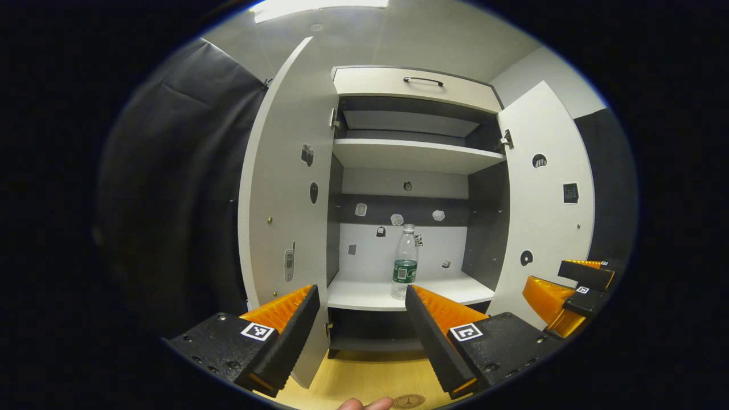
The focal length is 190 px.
> Which is nearer to the camera, would you say: point (449, 226) or the cabinet at (410, 156)?
The cabinet at (410, 156).
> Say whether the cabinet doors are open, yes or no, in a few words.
Yes, they are open.
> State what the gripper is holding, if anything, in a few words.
Nothing, it's empty.
> Seen from the camera, which is farther off, point (315, 328) or point (217, 271)?
Point (217, 271).
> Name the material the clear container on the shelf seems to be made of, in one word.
Plastic
> Along the viewing direction, how far away is point (272, 244)? Report lengths in millimeters. No need to be exact. Spell it out.
One hundred seventy-five millimetres.
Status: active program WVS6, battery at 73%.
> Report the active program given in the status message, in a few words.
WVS6
> Which has the larger distance to the camera, point (407, 180) or the bottle at (404, 262)?
Point (407, 180).
